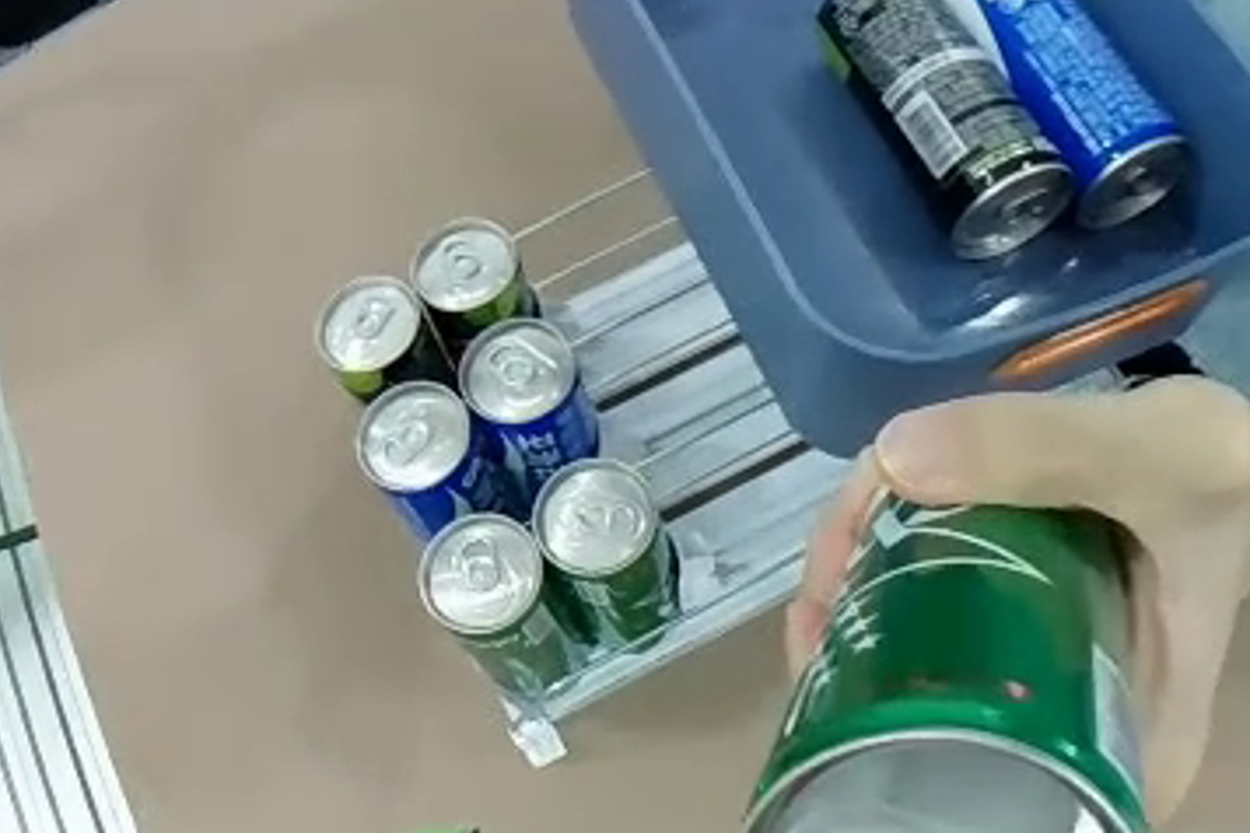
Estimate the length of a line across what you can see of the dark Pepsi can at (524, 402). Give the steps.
True span: about 4.4 cm
Edges: (490, 426), (574, 369)
Span in pixels = sqrt((574 - 490)^2 + (426 - 369)^2) = 102 px
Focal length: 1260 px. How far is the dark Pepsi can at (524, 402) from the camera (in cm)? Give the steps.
Depth = focal length * true span / span in pixels = 1260 * 4.4 / 102 = 54.4 cm
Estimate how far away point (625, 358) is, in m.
0.692
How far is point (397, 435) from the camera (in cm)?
52.7
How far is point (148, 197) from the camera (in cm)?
74.4
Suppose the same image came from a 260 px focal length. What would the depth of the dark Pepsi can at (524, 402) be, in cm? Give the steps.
Depth = focal length * true span / span in pixels = 260 * 4.4 / 102 = 11.2 cm
